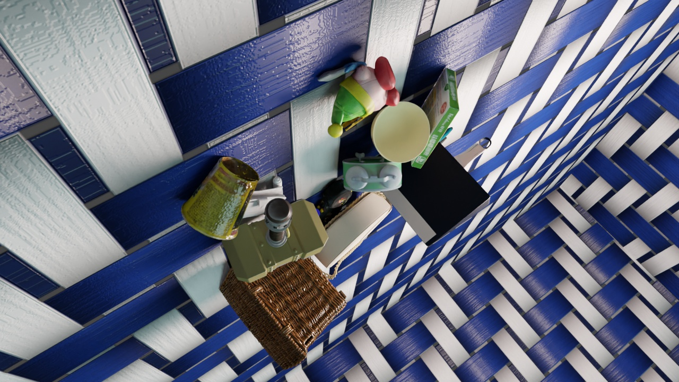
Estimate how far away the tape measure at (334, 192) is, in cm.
109.9
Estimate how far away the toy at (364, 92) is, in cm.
79.1
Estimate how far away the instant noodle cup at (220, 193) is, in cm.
77.3
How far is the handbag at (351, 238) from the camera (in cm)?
120.8
